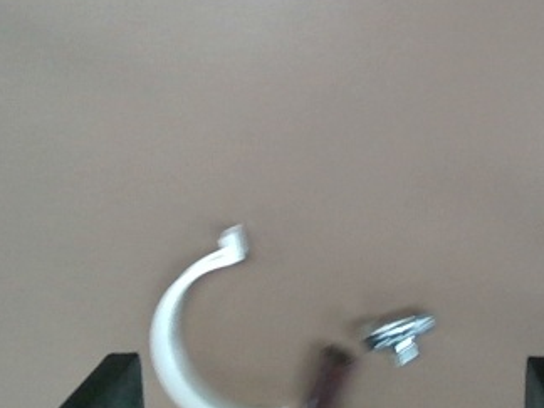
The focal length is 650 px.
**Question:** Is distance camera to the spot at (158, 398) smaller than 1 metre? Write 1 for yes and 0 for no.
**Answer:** 1

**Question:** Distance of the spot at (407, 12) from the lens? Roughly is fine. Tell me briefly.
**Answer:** Depth: 0.52 metres.

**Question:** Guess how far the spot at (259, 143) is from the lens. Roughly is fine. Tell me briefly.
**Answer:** Roughly 0.57 metres.

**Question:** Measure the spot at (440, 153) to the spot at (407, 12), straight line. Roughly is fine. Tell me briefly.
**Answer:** It comes to 0.12 metres.

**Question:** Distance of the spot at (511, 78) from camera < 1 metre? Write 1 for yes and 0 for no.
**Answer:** 1

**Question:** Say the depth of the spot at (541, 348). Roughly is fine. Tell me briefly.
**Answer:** About 0.56 metres.

